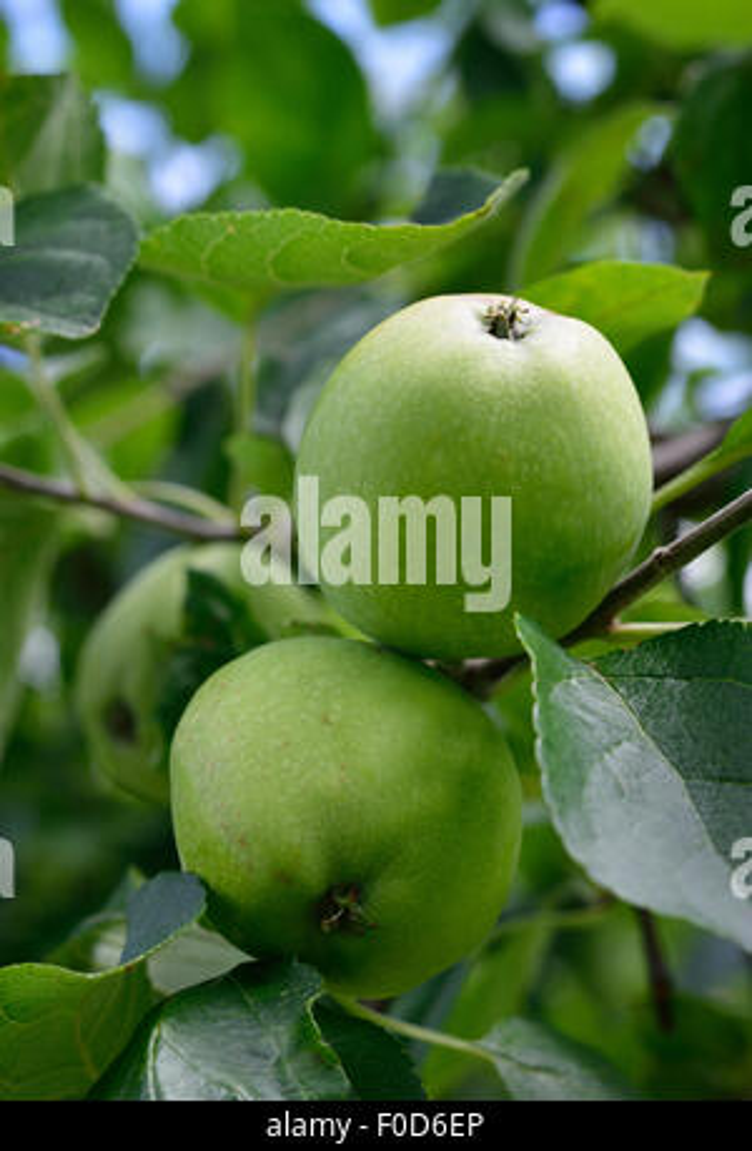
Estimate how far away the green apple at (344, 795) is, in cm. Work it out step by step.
Edges: (344, 638), (344, 993)
Real span ≈ 6.1 cm
Span in pixels = 993 - 638 = 355 px
Focal length ≈ 2530 px
Depth = focal length × real span / span in pixels = 2530 × 6.1 / 355 = 43.5 cm
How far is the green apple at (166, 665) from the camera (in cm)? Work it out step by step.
Edges: (296, 584), (102, 784)
Real span ≈ 6.4 cm
Span in pixels = √((296 - 102)² + (784 - 584)²) = 279 px
Depth = focal length × real span / span in pixels = 2530 × 6.4 / 279 = 58.0 cm
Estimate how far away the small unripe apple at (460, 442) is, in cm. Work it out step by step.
Edges: (476, 293), (474, 659)
Real span ≈ 6.2 cm
Span in pixels = √((476 - 474)² + (659 - 293)²) = 366 px
Depth = focal length × real span / span in pixels = 2530 × 6.2 / 366 = 42.9 cm
